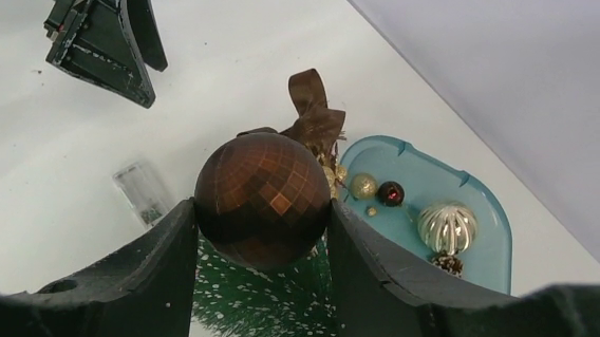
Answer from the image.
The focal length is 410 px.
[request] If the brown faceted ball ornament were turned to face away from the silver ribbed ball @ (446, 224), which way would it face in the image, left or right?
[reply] left
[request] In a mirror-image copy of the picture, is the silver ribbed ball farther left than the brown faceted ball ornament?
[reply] yes
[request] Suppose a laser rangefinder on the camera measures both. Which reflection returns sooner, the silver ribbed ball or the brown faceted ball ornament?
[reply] the brown faceted ball ornament
